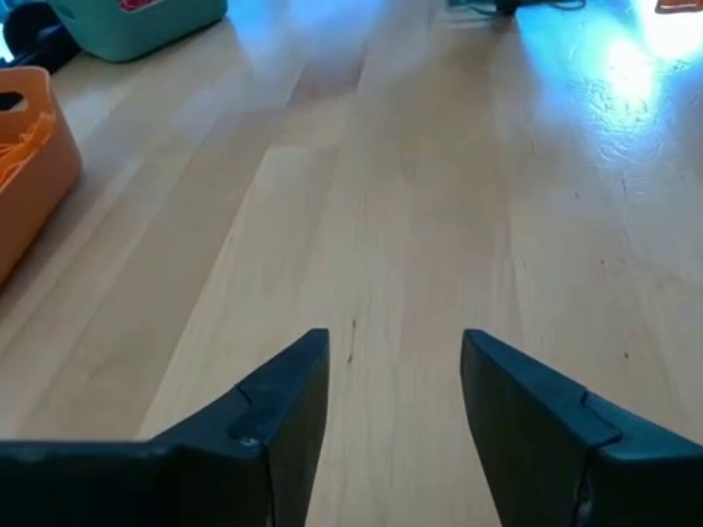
Compute the depth difference, the point at 615,24 minus the point at 604,136. I need it in millimetres. Digits only. Answer: 95
If I'm looking through this camera, how far away is the point at 240,422 in millimetres? Digits only. Answer: 63
Depth comparison between the point at 491,477 and the point at 15,233: which is farther? Answer: point at 15,233
Taking depth into account, what's the distance between the point at 604,136 and the point at 286,420 in millimetres? Digits only. Answer: 259
